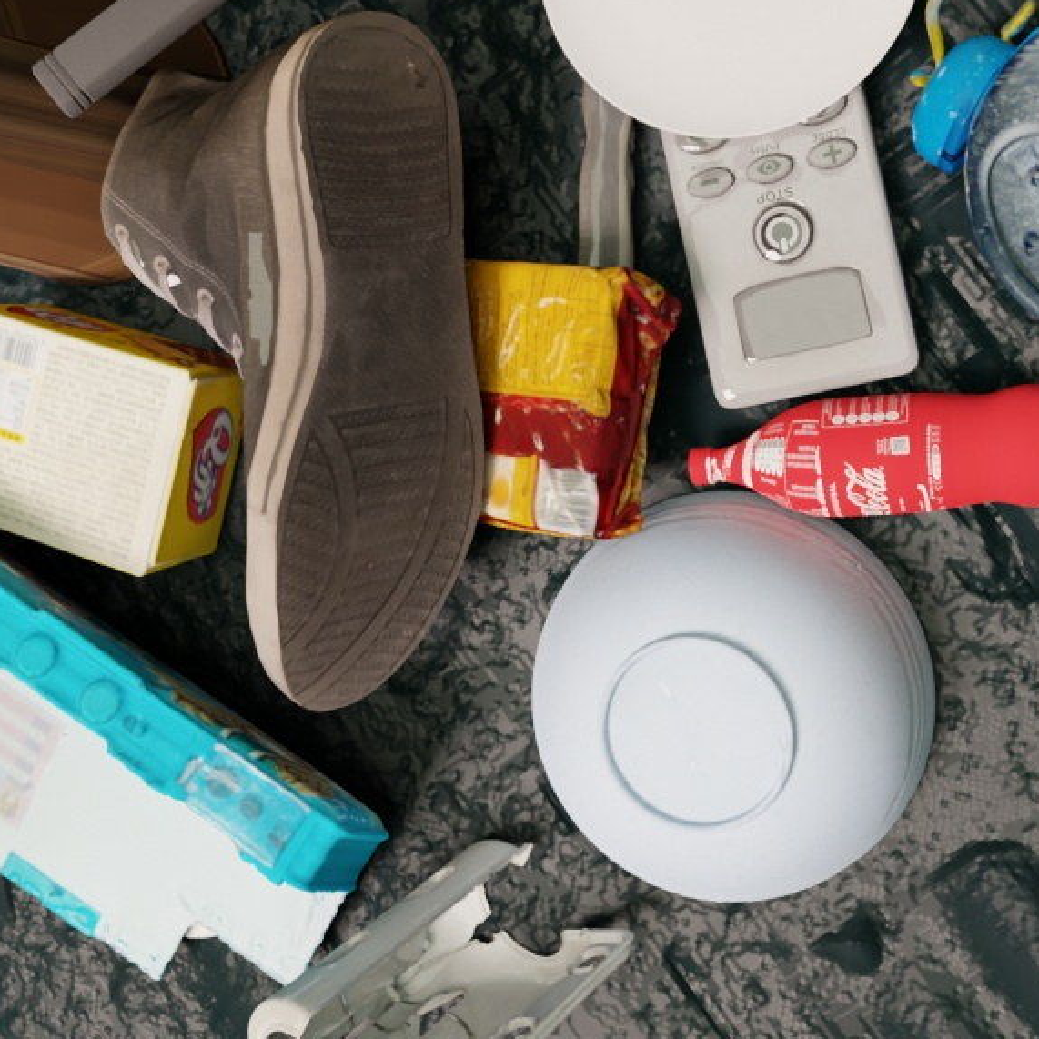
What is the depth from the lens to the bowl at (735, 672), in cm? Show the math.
Edges: (732, 491), (732, 902)
Actual span across the view: about 14.5 cm
Span in the image = 902 - 491 = 411 px
Focal length: about 1670 px
Distance = focal length * actual span / span in the image = 1670 * 14.5 / 411 = 58.9 cm
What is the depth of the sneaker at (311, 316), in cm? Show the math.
Edges: (170, 74), (369, 695)
Actual span across the view: about 23.3 cm
Span in the image = sqrt((369 - 170)^2 + (695 - 74)^2) = 652 px
Distance = focal length * actual span / span in the image = 1670 * 23.3 / 652 = 59.7 cm
